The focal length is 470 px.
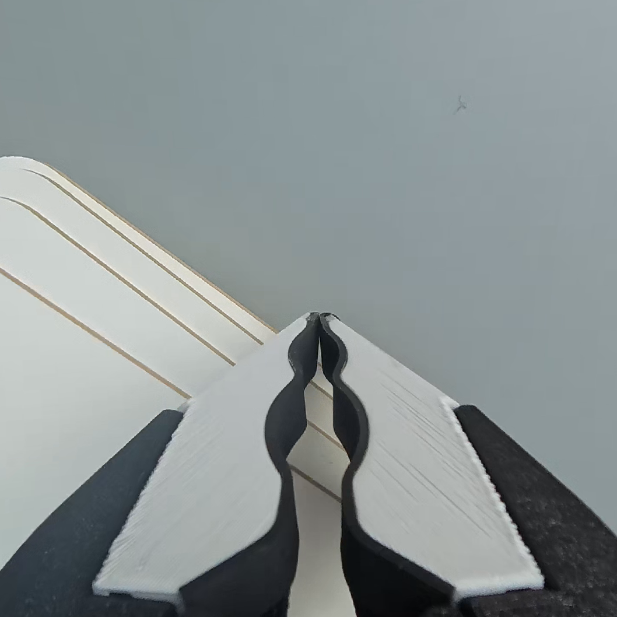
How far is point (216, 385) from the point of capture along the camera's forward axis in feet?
0.34

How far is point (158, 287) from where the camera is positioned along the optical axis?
14.6 cm

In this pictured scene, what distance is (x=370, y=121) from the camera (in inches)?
6.72

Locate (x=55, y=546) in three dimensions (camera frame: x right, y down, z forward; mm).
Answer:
(-37, 36, 66)

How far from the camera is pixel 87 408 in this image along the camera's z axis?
15.3cm

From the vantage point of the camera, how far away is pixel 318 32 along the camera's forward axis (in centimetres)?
16.9

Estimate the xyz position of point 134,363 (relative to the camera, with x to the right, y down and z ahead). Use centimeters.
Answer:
(-5.5, 1.9, 14.9)

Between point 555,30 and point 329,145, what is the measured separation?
0.258 feet

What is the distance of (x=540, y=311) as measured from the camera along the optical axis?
0.566ft

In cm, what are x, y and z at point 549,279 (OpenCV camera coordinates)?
(8.7, -0.9, 17.0)

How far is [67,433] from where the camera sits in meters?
0.15

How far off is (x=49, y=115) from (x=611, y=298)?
21.5cm

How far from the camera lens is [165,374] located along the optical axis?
0.487ft

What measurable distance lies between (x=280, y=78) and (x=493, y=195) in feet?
0.28

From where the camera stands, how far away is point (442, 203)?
0.562ft

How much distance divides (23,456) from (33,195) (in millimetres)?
86
